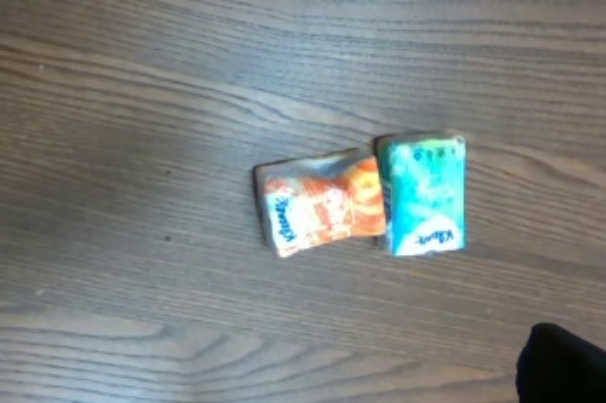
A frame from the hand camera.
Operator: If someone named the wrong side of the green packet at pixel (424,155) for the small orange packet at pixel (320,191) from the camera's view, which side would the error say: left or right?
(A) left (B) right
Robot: B
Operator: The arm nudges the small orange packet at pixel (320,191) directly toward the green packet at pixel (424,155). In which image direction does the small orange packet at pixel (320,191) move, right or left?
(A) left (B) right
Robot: B
